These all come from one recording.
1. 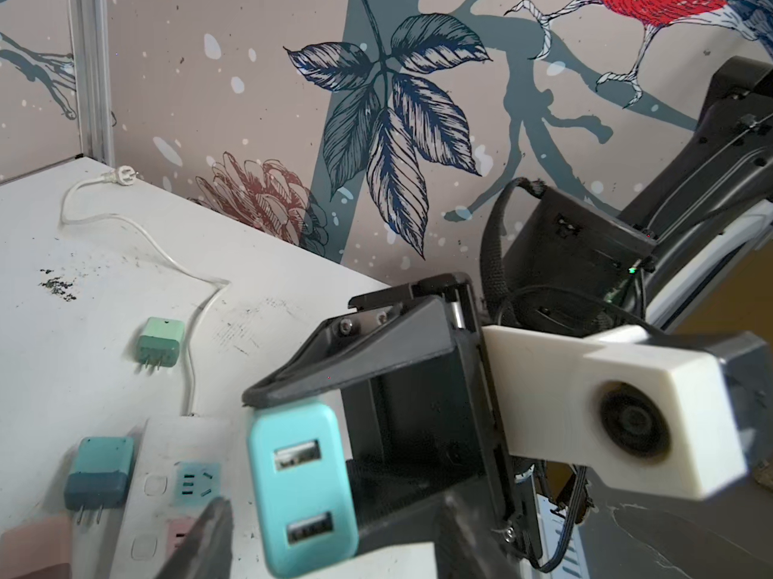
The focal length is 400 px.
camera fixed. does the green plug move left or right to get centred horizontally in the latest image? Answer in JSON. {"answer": "right"}
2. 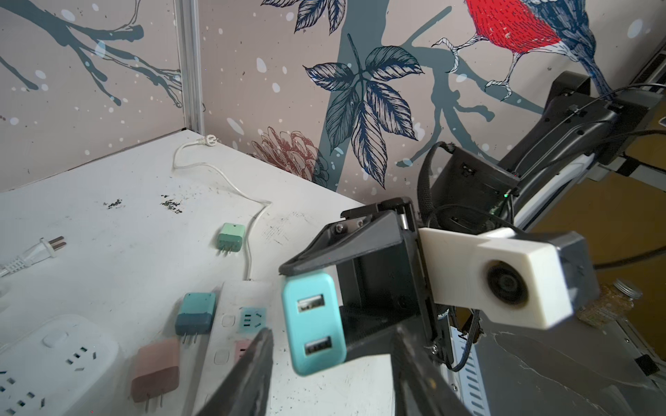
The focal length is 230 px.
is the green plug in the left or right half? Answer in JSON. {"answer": "left"}
